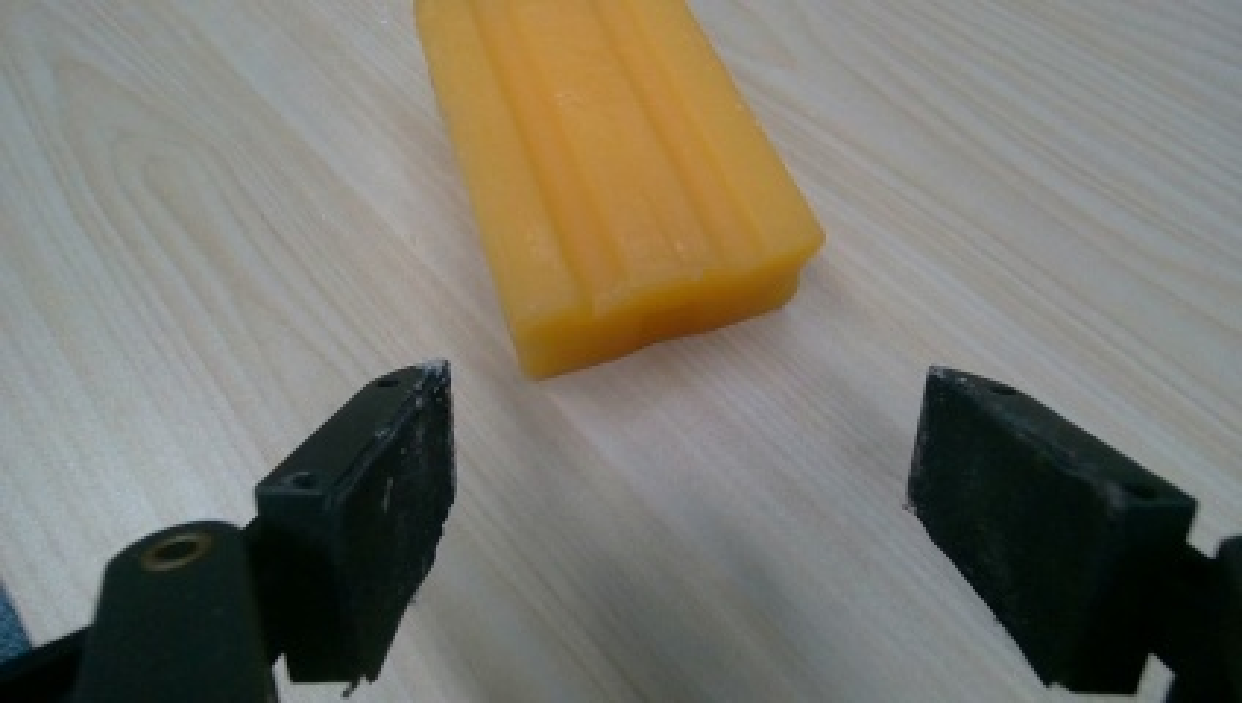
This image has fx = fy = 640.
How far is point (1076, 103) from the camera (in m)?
0.205
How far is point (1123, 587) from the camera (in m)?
0.064
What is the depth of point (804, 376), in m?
0.157
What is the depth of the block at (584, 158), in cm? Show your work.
Actual span ≈ 7.0 cm
Edges: (469, 195), (746, 108)
Apparent span = sqrt((746 - 469)^2 + (195 - 108)^2) = 290 px
Distance = focal length * actual span / apparent span = 640 * 7.0 / 290 = 15.4 cm
